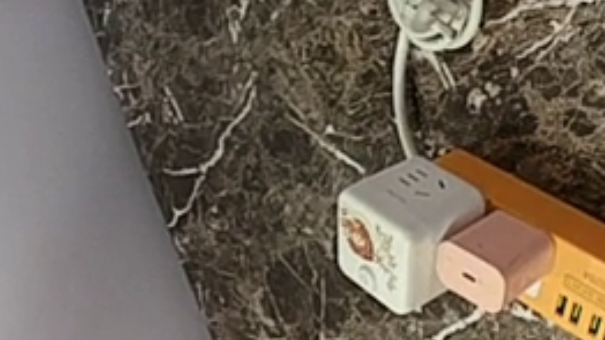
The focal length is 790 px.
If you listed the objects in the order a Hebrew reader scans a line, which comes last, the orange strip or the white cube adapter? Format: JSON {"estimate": "the white cube adapter"}
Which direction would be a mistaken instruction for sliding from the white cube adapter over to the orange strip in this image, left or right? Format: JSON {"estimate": "left"}
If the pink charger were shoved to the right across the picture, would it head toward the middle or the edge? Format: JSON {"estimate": "the edge"}
